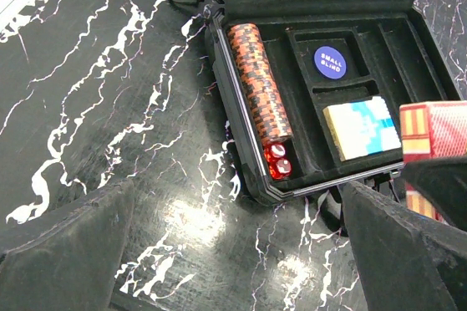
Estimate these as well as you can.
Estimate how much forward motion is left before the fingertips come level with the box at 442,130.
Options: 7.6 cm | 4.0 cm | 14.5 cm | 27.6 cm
7.6 cm
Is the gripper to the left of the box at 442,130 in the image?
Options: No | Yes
Yes
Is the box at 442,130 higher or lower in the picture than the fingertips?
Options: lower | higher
higher
